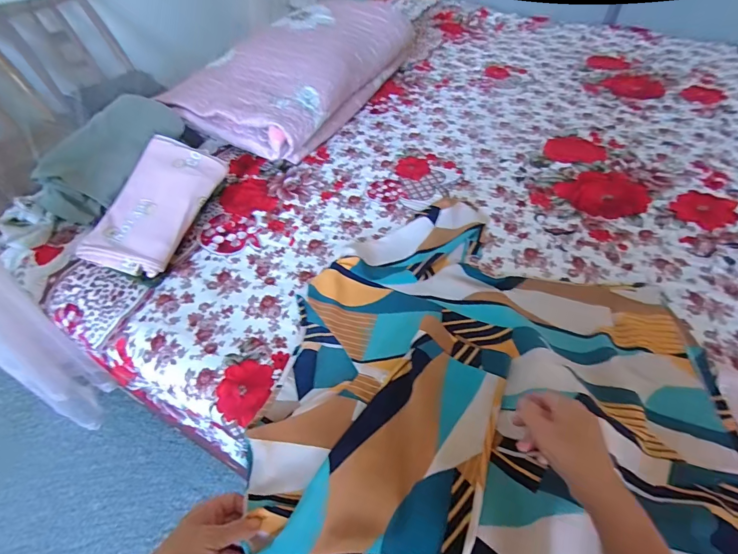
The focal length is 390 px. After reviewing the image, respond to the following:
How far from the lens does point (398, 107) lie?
3.471 feet

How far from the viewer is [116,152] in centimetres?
75.3

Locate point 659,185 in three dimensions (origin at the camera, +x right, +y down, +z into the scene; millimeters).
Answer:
(588, -185, 818)

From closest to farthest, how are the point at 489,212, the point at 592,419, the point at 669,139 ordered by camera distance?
the point at 592,419, the point at 489,212, the point at 669,139

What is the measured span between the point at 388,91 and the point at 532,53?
58.6cm

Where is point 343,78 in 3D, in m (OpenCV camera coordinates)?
(-0.062, -0.463, 0.914)

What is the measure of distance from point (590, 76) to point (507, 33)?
42.3 centimetres

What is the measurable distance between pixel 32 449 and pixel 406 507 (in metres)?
1.039

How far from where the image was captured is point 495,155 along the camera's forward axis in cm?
90.2

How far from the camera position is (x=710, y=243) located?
0.710 meters

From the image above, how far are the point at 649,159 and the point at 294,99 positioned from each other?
2.586 feet

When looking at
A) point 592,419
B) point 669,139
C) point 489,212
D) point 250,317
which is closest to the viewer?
point 592,419

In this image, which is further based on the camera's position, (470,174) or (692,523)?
(470,174)

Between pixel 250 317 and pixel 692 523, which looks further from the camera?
pixel 250 317

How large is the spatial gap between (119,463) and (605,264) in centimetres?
112.6

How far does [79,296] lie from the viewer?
1.999 ft

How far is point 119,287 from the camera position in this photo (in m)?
0.616

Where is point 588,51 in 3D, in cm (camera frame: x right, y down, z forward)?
(73.2, -75.4, 135.0)

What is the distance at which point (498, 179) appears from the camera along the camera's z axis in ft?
2.741

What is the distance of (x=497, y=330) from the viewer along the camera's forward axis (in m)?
0.561

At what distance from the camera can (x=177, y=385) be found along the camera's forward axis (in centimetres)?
51.7

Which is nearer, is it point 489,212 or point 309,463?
point 309,463

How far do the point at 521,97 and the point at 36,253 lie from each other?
119.3 cm
